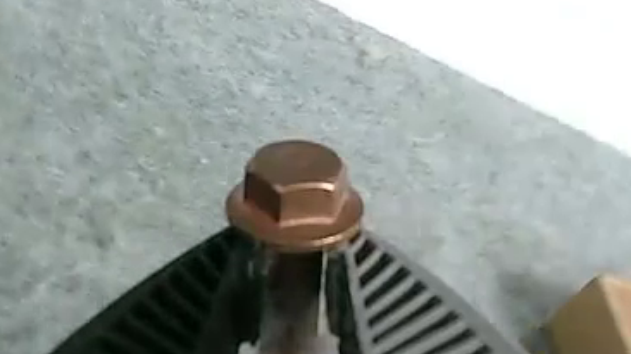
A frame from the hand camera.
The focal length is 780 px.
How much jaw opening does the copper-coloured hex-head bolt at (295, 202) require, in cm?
roughly 1.9 centimetres
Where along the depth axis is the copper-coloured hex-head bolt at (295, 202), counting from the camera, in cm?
roughly 11.2 centimetres
